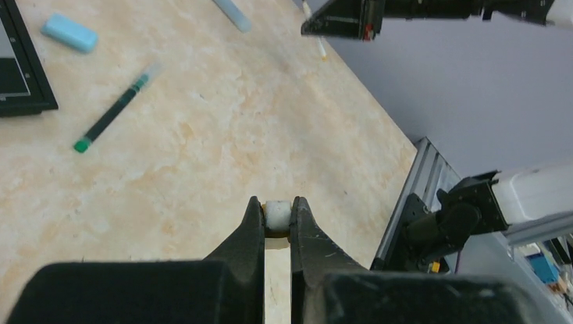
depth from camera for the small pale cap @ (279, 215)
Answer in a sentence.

Looking through the camera, the small pale cap @ (279, 215) is about 5 inches away.

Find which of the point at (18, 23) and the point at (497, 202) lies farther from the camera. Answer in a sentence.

Of the point at (18, 23) and the point at (497, 202), the one sitting further away is the point at (497, 202).

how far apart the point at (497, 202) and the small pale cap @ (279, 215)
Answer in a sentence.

Taking depth into account, the point at (497, 202) and the small pale cap @ (279, 215) are 15 inches apart.

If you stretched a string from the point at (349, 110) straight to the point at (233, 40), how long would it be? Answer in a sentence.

The distance of the point at (349, 110) from the point at (233, 40) is about 9 inches.

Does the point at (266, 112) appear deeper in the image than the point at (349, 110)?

Nope.

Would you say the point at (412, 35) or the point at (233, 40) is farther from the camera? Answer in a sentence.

Of the point at (412, 35) and the point at (233, 40), the more distant from the viewpoint is the point at (412, 35).

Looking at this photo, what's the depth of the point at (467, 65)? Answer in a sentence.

From the viewpoint of this photo, the point at (467, 65) is 26 inches away.

